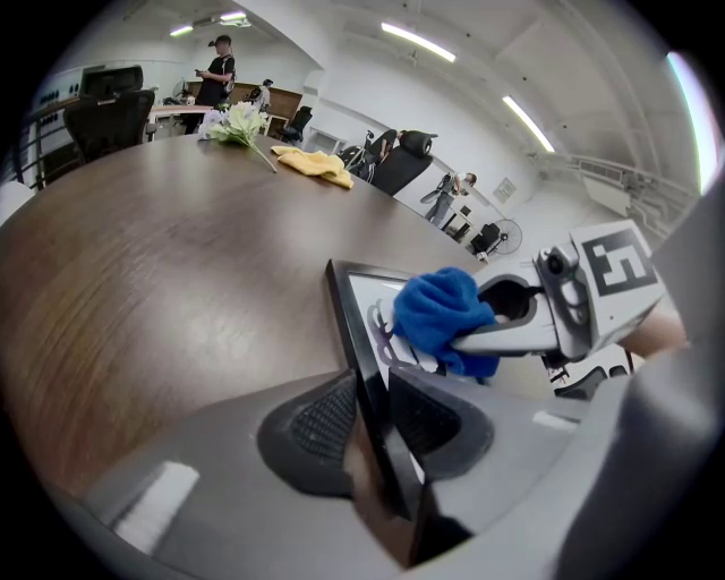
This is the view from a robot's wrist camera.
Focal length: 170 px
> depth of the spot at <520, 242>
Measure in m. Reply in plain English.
3.05 m, roughly.
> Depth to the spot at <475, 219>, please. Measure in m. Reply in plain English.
Around 3.73 m.
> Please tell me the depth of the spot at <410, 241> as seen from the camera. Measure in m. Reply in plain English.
0.34 m from the camera.
